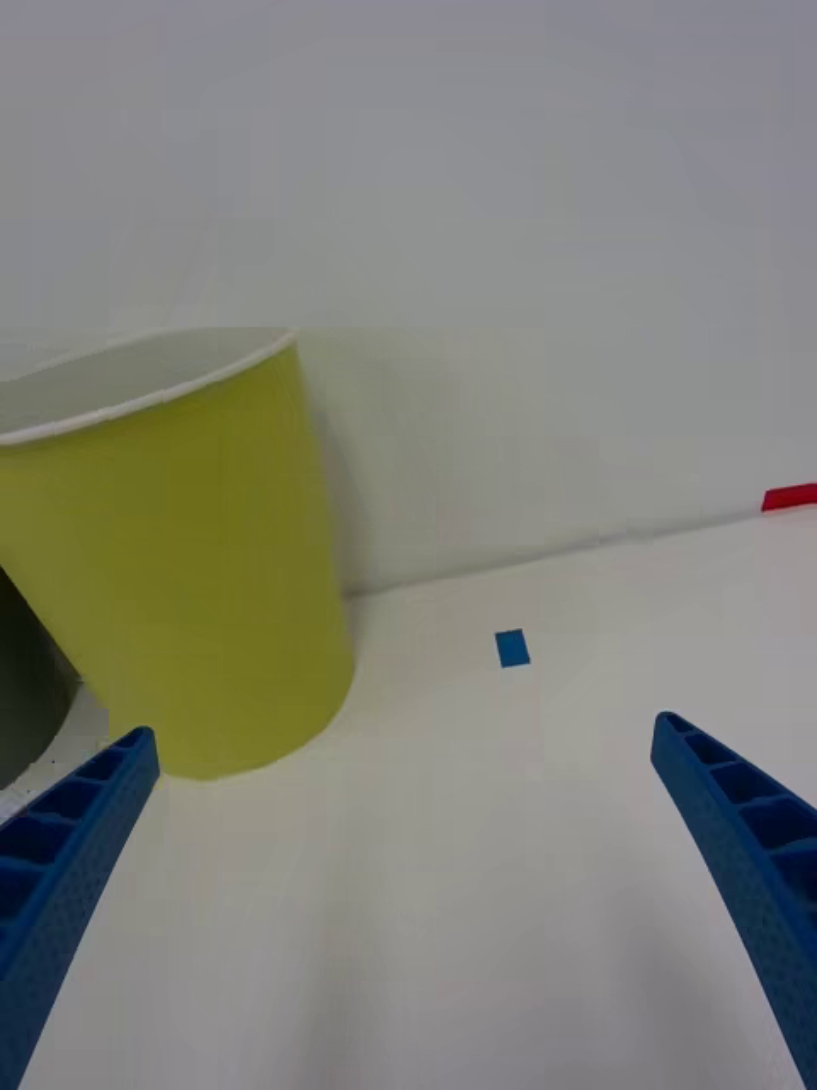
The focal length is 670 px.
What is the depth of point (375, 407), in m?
0.482
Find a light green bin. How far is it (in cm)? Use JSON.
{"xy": [179, 556], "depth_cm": 32.1}
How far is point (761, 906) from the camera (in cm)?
9.4
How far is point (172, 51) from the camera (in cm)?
37.6
